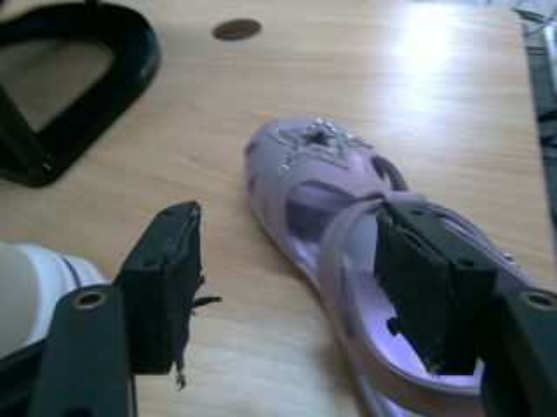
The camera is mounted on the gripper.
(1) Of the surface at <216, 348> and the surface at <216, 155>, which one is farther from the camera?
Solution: The surface at <216, 155>.
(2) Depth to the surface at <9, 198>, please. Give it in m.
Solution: 0.235 meters.
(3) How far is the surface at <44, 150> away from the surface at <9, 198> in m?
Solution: 0.040 meters.
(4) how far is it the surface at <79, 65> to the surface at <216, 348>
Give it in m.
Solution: 0.310 meters.
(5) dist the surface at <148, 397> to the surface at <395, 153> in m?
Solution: 0.192 meters.
